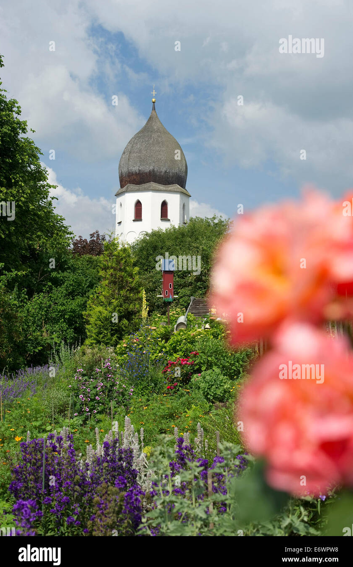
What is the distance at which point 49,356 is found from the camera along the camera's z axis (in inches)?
509

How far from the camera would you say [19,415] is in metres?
6.38

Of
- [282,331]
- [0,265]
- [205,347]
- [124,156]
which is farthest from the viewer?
[124,156]

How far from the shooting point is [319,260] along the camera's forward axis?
0.35m

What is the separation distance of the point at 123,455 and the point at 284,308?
301cm

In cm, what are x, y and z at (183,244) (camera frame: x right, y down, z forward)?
(50, -266, 2864)

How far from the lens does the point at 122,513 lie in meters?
2.42

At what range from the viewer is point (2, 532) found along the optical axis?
262 cm

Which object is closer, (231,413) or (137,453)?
(137,453)

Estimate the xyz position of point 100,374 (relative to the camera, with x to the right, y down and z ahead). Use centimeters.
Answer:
(-138, 165, 766)

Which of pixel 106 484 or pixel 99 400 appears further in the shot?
pixel 99 400

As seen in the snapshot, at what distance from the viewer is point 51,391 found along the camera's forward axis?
24.3 feet

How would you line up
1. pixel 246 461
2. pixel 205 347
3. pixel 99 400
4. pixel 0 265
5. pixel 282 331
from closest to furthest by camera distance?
pixel 282 331 < pixel 246 461 < pixel 99 400 < pixel 205 347 < pixel 0 265

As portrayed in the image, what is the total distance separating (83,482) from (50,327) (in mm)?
11412

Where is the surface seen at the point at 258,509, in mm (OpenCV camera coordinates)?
(73, 202, 377)

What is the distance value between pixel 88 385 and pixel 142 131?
3774 centimetres

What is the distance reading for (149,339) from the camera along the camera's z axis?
31.9 ft

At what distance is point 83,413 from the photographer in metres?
6.83

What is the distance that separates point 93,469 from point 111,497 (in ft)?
2.07

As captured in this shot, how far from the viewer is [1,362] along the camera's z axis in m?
10.8

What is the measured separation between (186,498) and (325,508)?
76cm

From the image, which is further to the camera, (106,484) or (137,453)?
(137,453)

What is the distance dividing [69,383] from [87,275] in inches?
366
